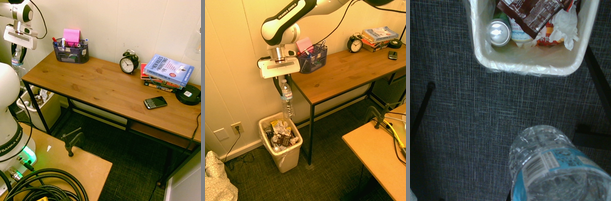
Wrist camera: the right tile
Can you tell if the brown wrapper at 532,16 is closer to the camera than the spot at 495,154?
yes
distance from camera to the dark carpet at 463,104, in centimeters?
about 101 cm
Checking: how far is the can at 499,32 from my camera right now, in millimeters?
about 520 mm
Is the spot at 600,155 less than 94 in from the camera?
yes
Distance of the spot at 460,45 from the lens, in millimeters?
about 897 mm
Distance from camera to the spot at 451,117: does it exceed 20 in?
yes
